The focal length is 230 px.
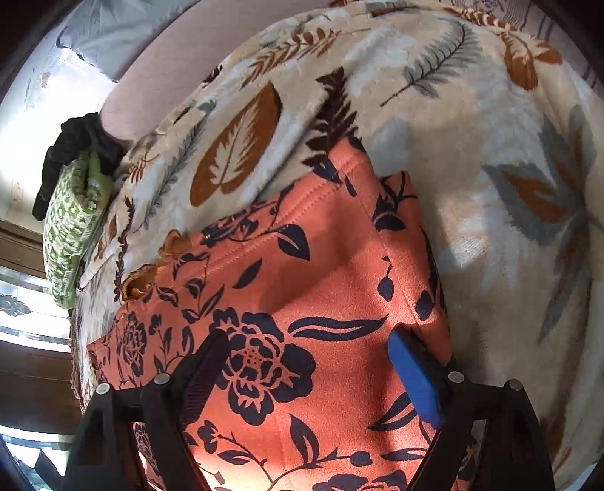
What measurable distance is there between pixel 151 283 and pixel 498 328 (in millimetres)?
303

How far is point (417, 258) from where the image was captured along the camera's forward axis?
96 millimetres

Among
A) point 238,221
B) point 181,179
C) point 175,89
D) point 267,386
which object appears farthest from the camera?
point 175,89

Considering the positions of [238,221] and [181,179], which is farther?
[181,179]

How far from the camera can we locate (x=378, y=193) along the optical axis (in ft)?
0.341

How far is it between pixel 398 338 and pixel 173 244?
205mm

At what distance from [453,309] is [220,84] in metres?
0.435

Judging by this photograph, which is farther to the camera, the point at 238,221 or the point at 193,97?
the point at 193,97

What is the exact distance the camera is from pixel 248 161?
0.687 ft

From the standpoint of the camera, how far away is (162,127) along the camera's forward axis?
0.359 m

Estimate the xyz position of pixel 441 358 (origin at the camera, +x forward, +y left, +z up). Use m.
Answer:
(0.082, -0.058, -0.040)

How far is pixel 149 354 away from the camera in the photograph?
0.177 metres

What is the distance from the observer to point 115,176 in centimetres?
40.4

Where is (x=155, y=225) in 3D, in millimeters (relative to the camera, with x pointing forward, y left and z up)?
(272, 211, 56)

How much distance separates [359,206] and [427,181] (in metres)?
0.053

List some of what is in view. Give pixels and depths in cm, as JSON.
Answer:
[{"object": "garment", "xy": [302, 295], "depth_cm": 12.3}, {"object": "blanket", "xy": [490, 170], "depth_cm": 10.2}]

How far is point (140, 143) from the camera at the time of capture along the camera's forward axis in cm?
37.2

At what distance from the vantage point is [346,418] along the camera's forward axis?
0.097m
